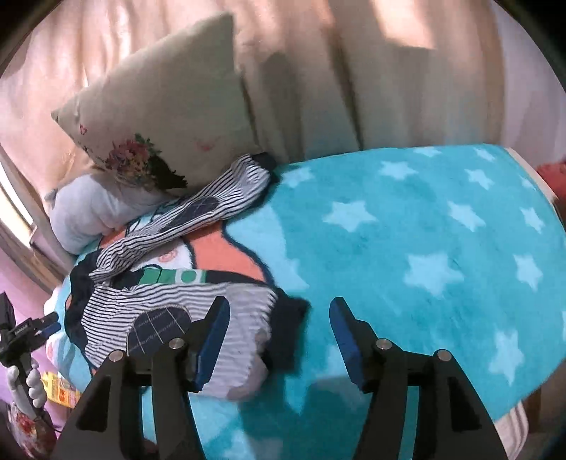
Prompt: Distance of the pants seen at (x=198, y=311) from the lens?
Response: The pants seen at (x=198, y=311) lies at roughly 20.8cm from the camera.

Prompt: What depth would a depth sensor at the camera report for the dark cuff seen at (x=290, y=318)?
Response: The dark cuff seen at (x=290, y=318) lies at roughly 17.1cm from the camera.

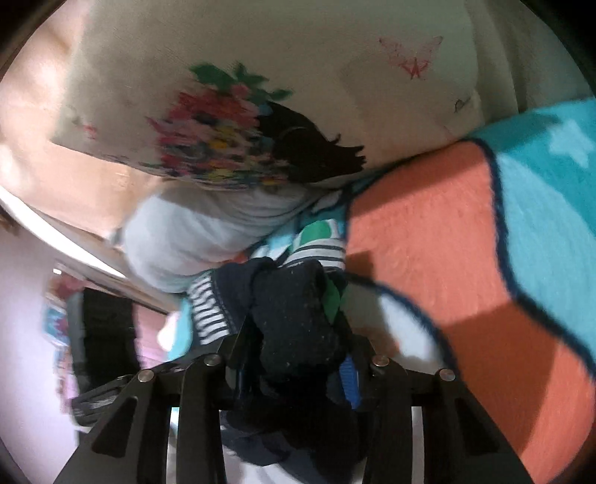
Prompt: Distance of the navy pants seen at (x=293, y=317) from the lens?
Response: The navy pants seen at (x=293, y=317) lies at roughly 9.7cm from the camera.

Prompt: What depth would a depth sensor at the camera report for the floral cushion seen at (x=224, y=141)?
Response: The floral cushion seen at (x=224, y=141) lies at roughly 12.4cm from the camera.

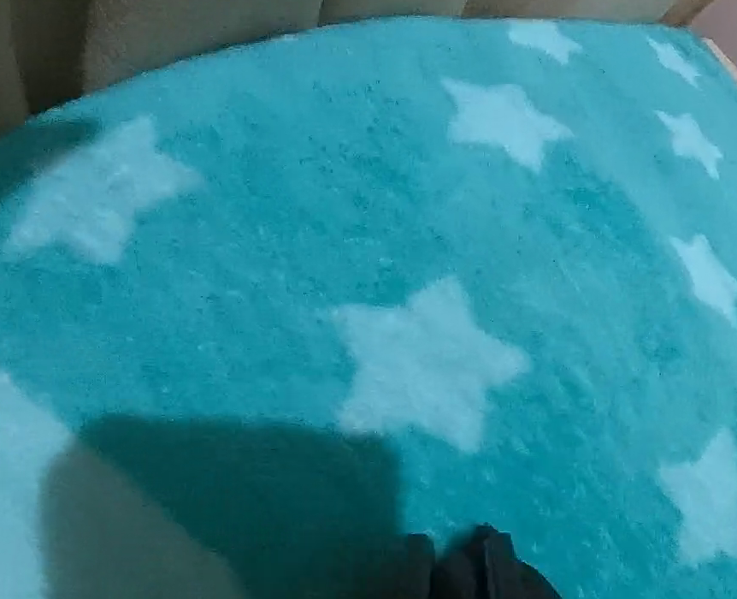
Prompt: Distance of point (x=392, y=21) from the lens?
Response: Point (x=392, y=21) lies at roughly 22.0cm from the camera.

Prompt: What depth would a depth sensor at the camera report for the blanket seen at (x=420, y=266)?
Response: The blanket seen at (x=420, y=266) lies at roughly 15.8cm from the camera.

